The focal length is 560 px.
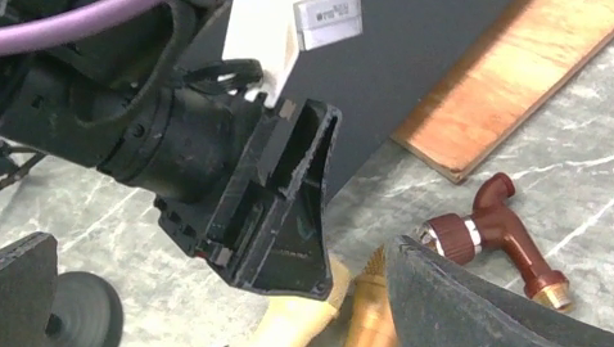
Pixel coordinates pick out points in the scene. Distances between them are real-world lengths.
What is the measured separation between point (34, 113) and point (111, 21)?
2.75 inches

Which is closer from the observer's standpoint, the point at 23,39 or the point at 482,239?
the point at 23,39

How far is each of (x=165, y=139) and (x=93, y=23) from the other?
8.7cm

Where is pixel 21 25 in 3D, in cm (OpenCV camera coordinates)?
(-10.1, -5.3, 18.6)

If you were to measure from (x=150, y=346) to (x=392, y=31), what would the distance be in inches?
12.46

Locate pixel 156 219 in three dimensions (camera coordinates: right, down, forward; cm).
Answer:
(-14.3, 4.3, 51.2)

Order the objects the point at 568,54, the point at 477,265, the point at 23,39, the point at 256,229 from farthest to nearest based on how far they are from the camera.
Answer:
the point at 568,54 → the point at 477,265 → the point at 256,229 → the point at 23,39

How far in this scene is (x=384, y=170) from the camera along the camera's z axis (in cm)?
48.0

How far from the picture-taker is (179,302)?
1.510 ft

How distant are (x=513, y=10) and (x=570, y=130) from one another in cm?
12.7

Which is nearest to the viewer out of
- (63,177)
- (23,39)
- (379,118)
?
(23,39)

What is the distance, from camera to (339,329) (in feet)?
1.36

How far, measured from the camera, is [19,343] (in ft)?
0.38

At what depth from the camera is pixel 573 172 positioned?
43.7cm

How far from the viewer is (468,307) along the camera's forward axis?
98 millimetres

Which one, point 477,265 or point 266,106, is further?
point 477,265

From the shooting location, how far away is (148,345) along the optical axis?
446 millimetres

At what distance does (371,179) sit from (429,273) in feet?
1.19

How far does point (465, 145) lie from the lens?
1.502ft

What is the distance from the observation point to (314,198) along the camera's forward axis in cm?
29.5

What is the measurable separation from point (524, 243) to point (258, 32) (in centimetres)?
23.6

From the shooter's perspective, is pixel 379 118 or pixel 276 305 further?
pixel 379 118

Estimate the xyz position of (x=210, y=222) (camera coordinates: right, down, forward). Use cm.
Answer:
(-4.8, 2.4, 27.0)
